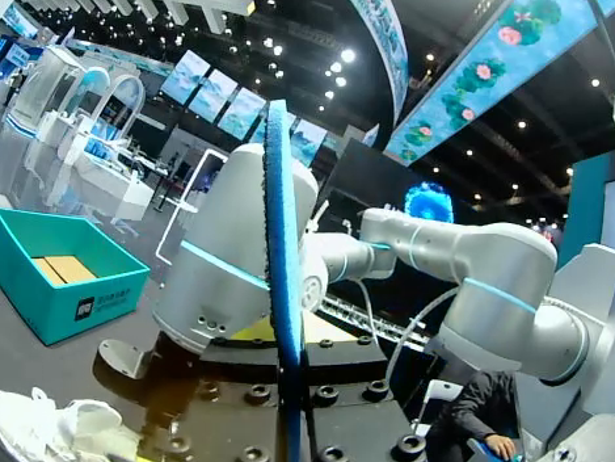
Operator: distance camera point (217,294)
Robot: approx. 0.20m
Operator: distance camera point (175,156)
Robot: approx. 5.75m
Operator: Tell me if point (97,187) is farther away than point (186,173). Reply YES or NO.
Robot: NO
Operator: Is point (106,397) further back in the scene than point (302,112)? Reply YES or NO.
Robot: NO
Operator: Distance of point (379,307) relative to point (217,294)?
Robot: approx. 2.43m
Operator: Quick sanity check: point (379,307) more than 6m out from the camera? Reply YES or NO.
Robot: NO
